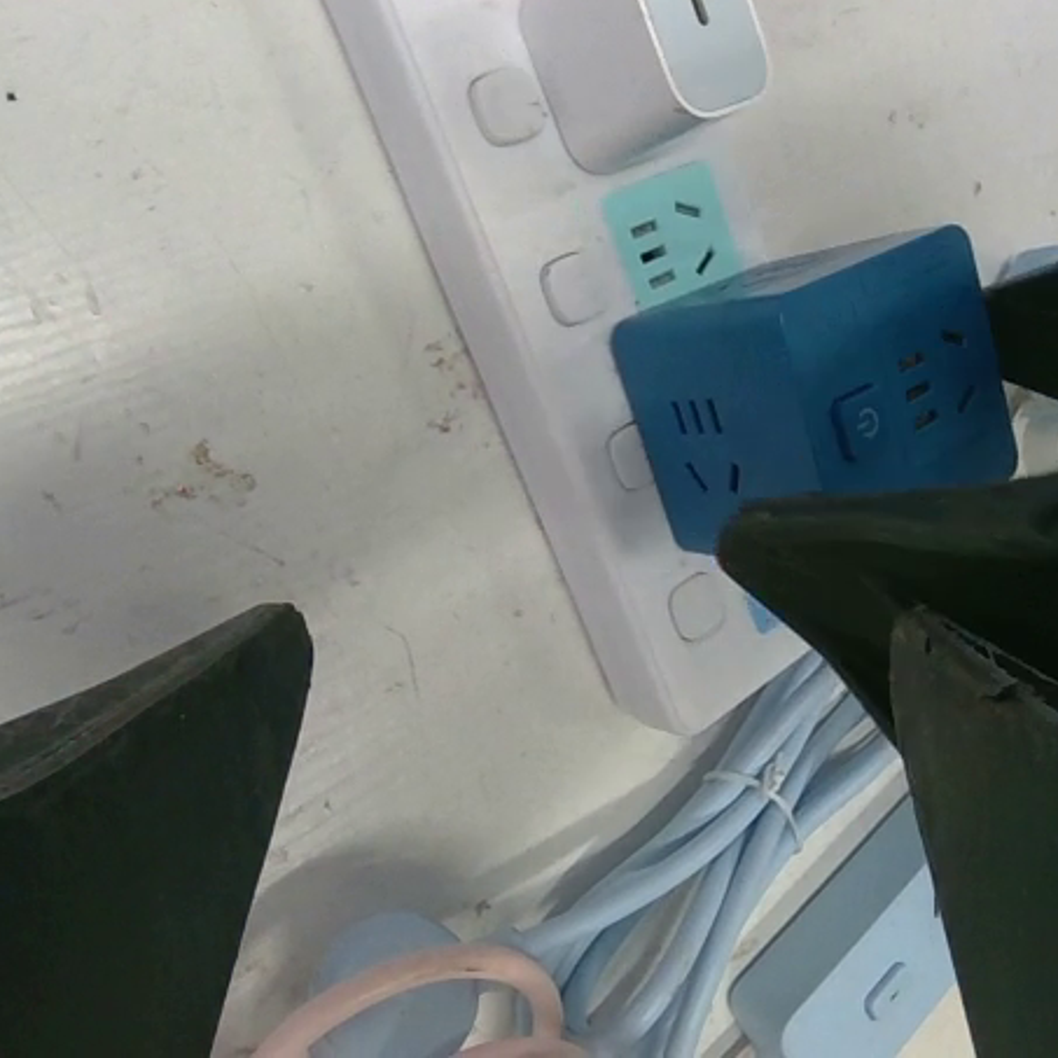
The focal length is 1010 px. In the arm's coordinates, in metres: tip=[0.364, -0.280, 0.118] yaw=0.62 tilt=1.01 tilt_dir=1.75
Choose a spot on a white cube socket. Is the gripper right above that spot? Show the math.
White cube socket: at (638, 19)
Going straight down, the gripper lands at: (360, 577)
Offset right in the image ~ 0.030 m
Offset up in the image ~ 0.110 m
Image right, in the arm's axes = (cos(yaw), sin(yaw)) = (cos(0.62), sin(0.62)) = (0.814, 0.581)
Image up, in the arm's axes = (-sin(yaw), cos(yaw)) = (-0.581, 0.814)
Move = offset right * image right + offset up * image up = 0.030 * (0.814, 0.581) + 0.110 * (-0.581, 0.814) = (-0.039, 0.107) m
Goal = tip + move = (0.364, -0.280) + (-0.039, 0.107) = (0.325, -0.173) m
Length of the move = sqrt((-0.039)**2 + 0.107**2) = 0.114 m
Lined up (within 0.02 m)? 0.114 >= 0.02, so no
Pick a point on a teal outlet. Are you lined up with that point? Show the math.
Teal outlet: at (666, 211)
Going straight down, the gripper lands at: (360, 577)
Offset right in the image ~ 0.066 m
Offset up in the image ~ 0.088 m
Image right, in the arm's axes = (cos(yaw), sin(yaw)) = (cos(0.62), sin(0.62)) = (0.814, 0.581)
Image up, in the arm's axes = (-sin(yaw), cos(yaw)) = (-0.581, 0.814)
Move = offset right * image right + offset up * image up = 0.066 * (0.814, 0.581) + 0.088 * (-0.581, 0.814) = (0.003, 0.110) m
Goal = tip + move = (0.364, -0.280) + (0.003, 0.110) = (0.367, -0.170) m
Length of the move = sqrt(0.003**2 + 0.110**2) = 0.110 m
Lined up (within 0.02 m)? 0.110 >= 0.02, so no
